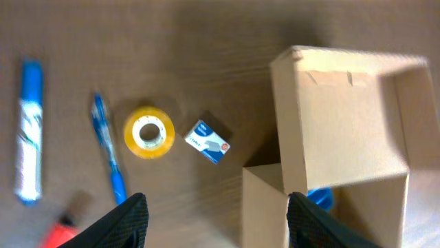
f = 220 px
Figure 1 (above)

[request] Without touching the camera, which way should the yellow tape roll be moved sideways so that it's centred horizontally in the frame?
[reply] Right
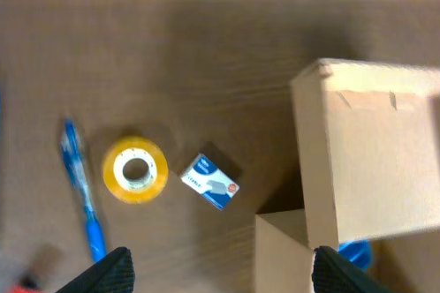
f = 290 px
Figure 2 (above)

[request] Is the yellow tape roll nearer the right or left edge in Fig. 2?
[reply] Left
